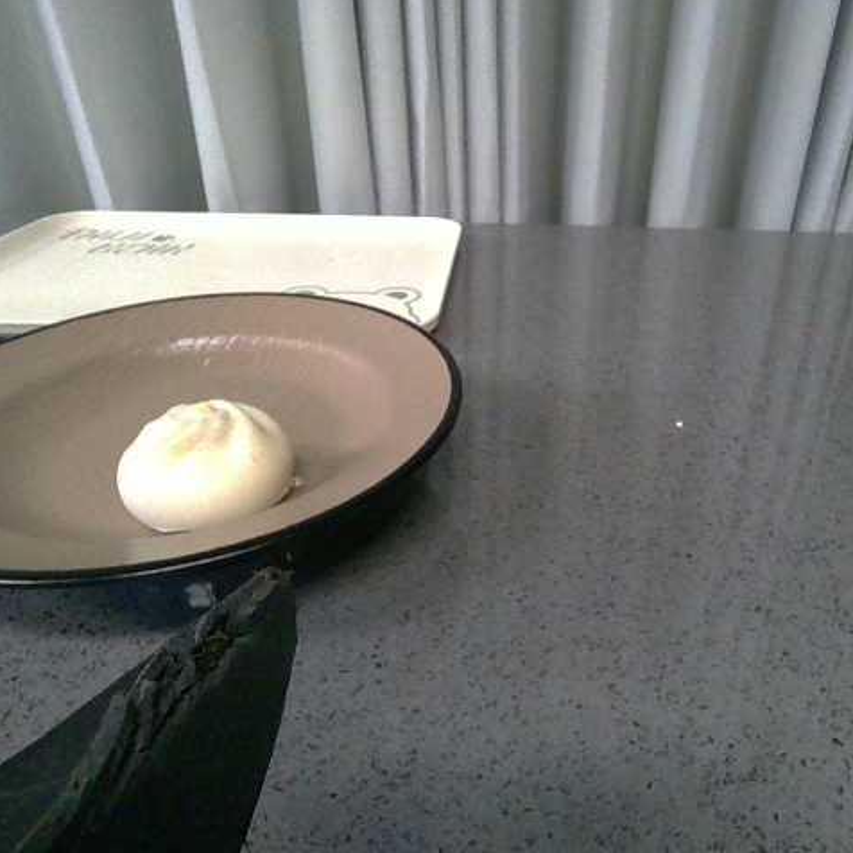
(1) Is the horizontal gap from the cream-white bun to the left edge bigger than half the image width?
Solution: no
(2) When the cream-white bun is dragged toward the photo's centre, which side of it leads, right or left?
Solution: right
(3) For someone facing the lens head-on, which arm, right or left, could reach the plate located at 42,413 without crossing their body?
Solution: right
